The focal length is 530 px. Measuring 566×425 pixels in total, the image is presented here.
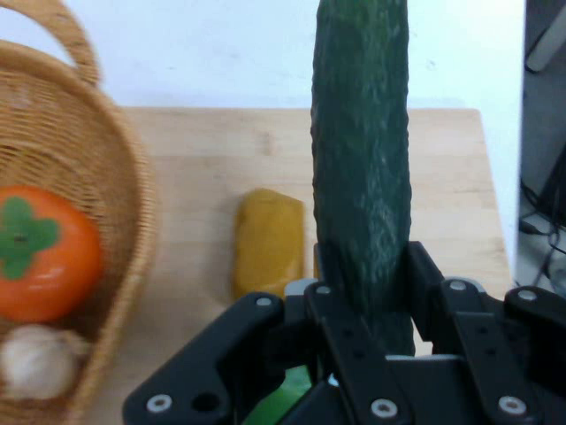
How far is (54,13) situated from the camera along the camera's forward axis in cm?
33.8

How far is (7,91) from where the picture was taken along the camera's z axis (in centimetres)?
41.0

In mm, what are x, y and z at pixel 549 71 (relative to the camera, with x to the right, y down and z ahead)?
(593, -314, 1204)

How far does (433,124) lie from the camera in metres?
0.464

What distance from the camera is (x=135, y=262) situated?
32.6cm

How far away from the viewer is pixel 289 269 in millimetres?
367

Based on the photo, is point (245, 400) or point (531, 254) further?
point (531, 254)

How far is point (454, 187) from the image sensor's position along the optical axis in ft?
1.457

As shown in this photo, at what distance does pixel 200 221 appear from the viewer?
0.420 metres

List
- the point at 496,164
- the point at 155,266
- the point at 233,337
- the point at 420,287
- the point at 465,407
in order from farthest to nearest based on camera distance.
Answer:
1. the point at 496,164
2. the point at 155,266
3. the point at 420,287
4. the point at 233,337
5. the point at 465,407

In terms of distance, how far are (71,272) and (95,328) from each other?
0.195 ft

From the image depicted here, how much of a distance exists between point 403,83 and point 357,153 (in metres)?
0.029

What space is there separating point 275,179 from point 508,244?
20.0 centimetres

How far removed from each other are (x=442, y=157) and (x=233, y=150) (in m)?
0.176

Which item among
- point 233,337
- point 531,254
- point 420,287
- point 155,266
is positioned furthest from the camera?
point 531,254

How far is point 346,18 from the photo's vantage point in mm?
178

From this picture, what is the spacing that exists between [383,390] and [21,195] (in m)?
0.307

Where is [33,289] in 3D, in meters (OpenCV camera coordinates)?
(-0.151, 0.047, 0.325)

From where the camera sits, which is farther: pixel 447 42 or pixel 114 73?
pixel 447 42

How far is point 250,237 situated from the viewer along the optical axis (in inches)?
14.53

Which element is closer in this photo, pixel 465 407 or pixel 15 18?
pixel 465 407

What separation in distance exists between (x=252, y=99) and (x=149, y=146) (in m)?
0.103

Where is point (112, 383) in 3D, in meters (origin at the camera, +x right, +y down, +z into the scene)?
(-0.119, 0.120, 0.377)
